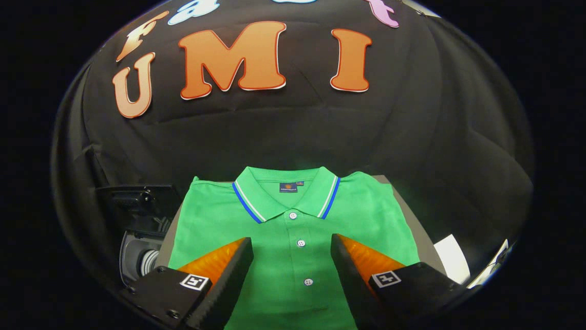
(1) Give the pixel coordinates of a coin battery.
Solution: No coin battery visible.
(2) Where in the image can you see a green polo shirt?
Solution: (x=291, y=248)
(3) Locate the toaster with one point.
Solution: Not in this picture.
